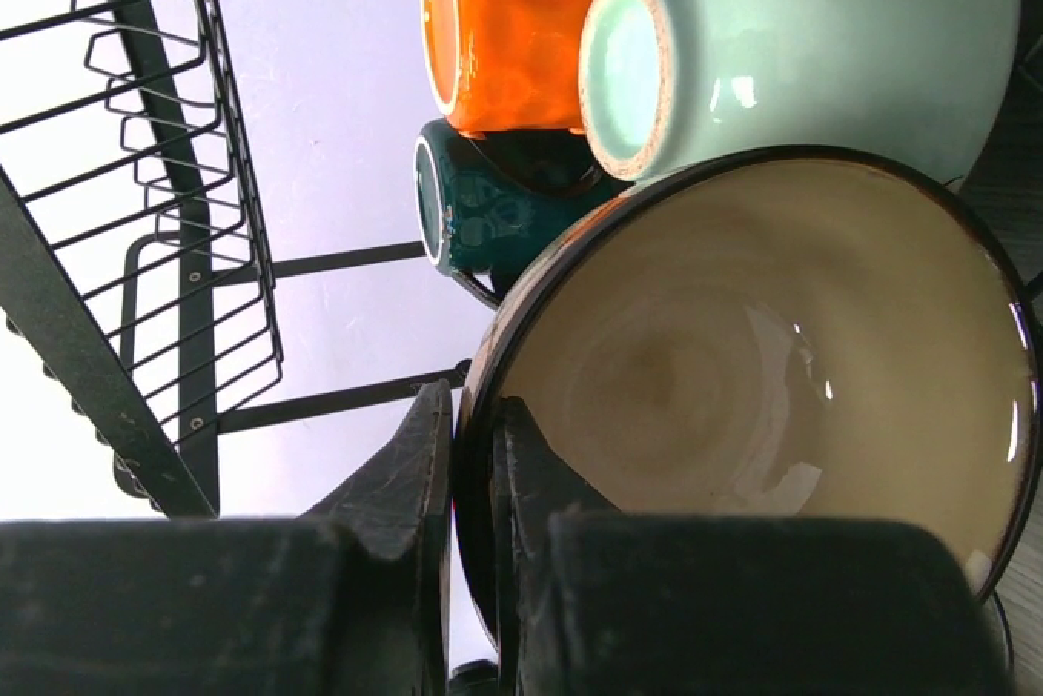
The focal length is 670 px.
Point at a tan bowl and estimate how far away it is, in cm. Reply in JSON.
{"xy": [761, 346], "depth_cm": 15.6}
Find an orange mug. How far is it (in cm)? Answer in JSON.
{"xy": [507, 5], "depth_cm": 23.3}
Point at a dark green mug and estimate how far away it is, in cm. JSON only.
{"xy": [512, 185], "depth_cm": 32.0}
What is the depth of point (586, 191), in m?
0.32
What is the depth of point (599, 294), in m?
0.14
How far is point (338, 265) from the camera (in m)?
0.39
